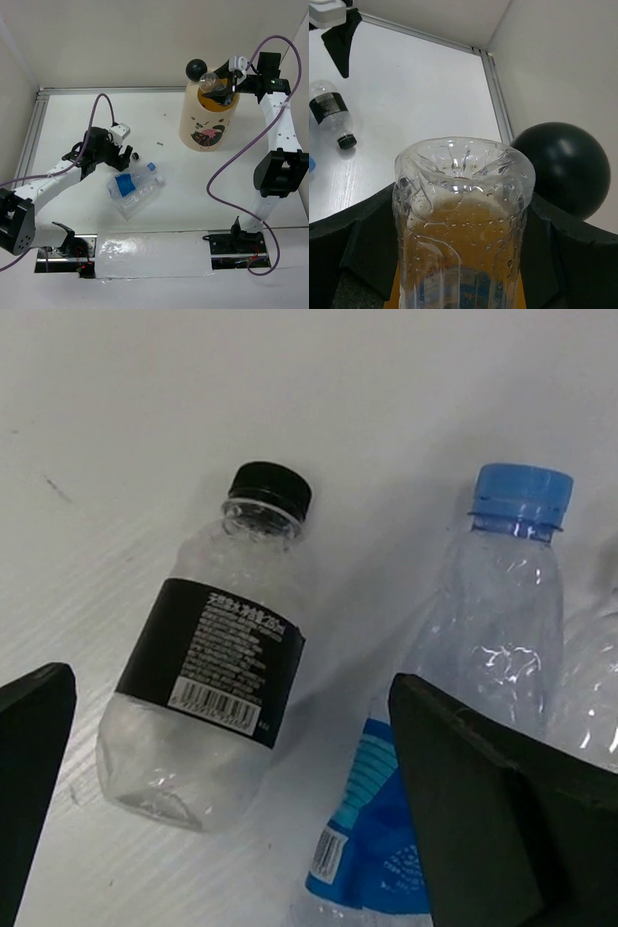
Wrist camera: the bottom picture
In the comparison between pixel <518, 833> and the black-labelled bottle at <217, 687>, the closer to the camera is pixel <518, 833>.
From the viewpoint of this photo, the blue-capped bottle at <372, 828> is 0.199 m away.
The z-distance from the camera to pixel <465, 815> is 0.101 m.
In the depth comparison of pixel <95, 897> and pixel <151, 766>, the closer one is pixel <151, 766>.
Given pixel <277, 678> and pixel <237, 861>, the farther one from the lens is pixel <237, 861>.
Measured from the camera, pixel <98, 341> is 0.250 m away.
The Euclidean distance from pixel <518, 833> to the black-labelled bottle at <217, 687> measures 0.121 m.
